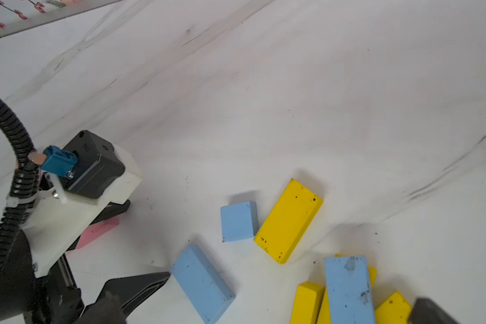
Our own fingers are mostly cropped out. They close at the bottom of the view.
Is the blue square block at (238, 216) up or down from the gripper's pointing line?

Down.

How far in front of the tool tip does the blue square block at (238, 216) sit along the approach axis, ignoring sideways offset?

0.150 meters.

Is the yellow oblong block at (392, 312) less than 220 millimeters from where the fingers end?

Yes.

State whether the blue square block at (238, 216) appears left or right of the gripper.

Left.

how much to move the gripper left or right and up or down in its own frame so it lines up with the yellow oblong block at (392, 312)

Right 0.088 meters, then down 0.096 meters.

